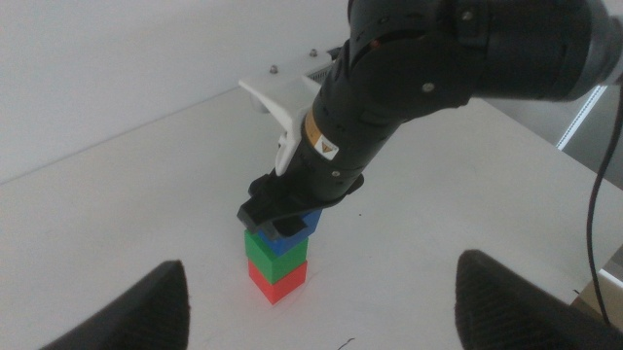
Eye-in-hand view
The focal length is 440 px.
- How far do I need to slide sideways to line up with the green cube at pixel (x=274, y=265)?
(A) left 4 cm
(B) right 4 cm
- (A)
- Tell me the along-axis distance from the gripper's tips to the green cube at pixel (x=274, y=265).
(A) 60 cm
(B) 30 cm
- (B)
